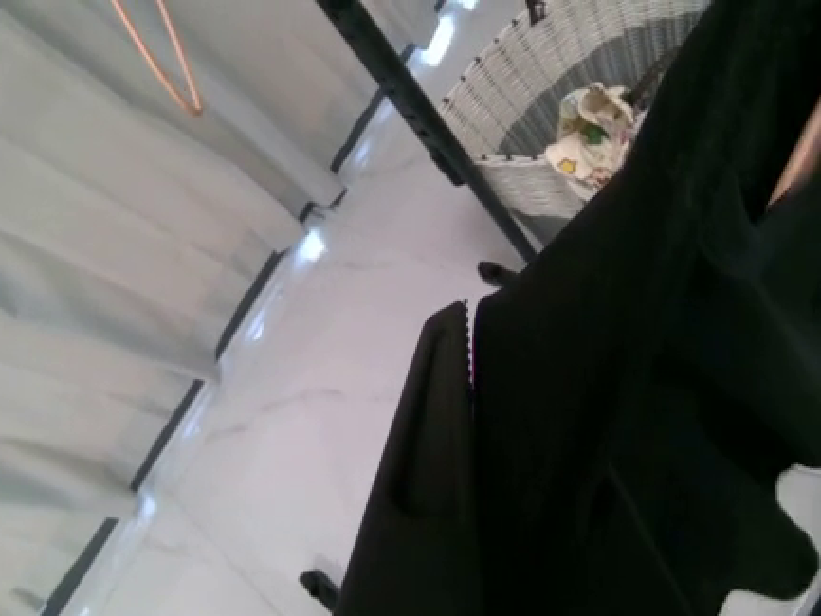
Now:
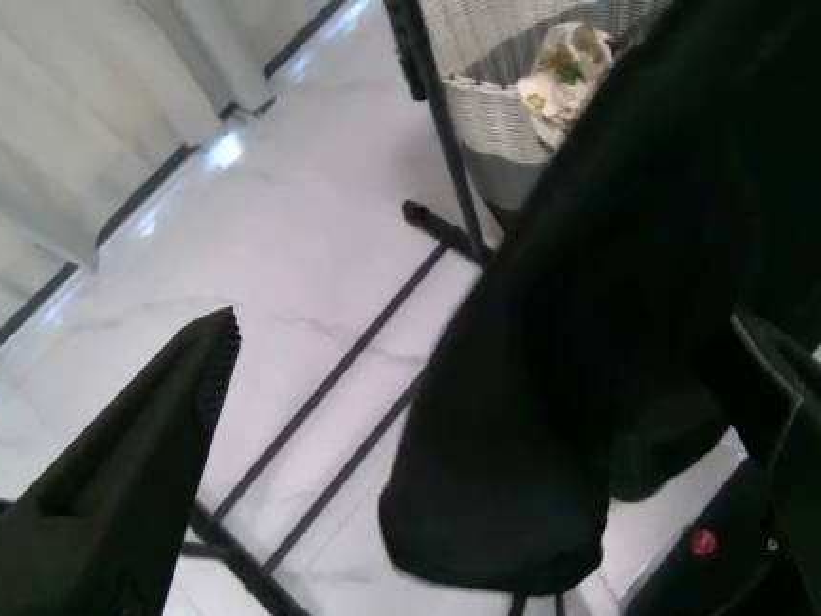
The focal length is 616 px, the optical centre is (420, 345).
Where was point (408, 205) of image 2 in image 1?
[483, 266]
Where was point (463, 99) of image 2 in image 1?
[500, 174]
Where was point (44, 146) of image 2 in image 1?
[158, 284]
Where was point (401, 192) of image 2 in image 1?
[473, 255]
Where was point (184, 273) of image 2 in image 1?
[293, 370]
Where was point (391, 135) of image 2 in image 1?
[454, 204]
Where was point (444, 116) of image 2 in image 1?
[487, 192]
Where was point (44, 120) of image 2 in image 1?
[154, 262]
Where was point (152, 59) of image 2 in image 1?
[231, 187]
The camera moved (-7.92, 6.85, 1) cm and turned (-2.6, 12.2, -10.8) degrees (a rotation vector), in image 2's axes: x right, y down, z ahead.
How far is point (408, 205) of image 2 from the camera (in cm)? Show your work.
Match in image 1: (483, 266)
Lens distortion: small
Without the rotation = (483, 266) rotated by (2.6, -12.2, 10.8) degrees = (369, 239)
Disparity in x = 369 - 408 = -39 px
Pixels from centre = 369 - 420 = -51 px
Depth = (focal length × move right - pixels from centre × move ahead) / disparity = (616 × (-7.92) - (-51) × 1) / (-39) = (-4878.72 - (-51)) / (-39) = -4827.72 / (-39) = 123.8 cm
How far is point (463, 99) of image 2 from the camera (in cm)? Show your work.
Match in image 1: (500, 174)
Lens distortion: small
Without the rotation = (500, 174) rotated by (2.6, -12.2, 10.8) degrees = (403, 151)
Disparity in x = 403 - 463 = -60 px
Pixels from centre = 403 - 420 = -17 px
Depth = (focal length × move right - pixels from centre × move ahead) / disparity = (616 × (-7.92) - (-17) × 1) / (-60) = (-4878.72 - (-17)) / (-60) = -4861.72 / (-60) = 81.0 cm
